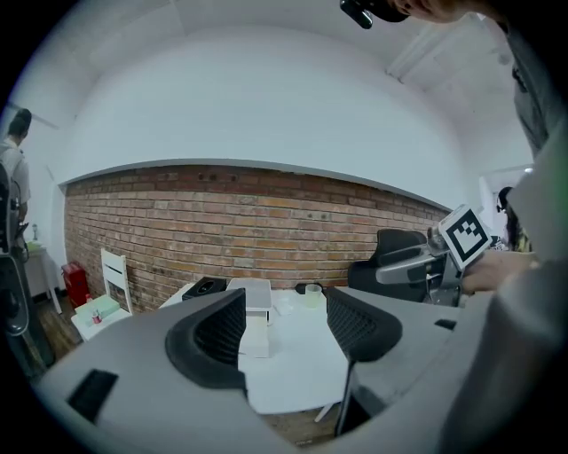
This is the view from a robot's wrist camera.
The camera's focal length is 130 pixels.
What's the distance to the surface at [347, 210] from the camera position? Measure in millimetres.
Approximately 786mm.
I want to know how far the surface at [236, 199] is from the camera. Measure in millimetres.
About 689mm.
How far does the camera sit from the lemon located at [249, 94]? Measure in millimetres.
There isn't a lemon in this view.
how far away is the box located at [255, 295] from the camera in this shot
Measure in millimetres.
That's 516mm.
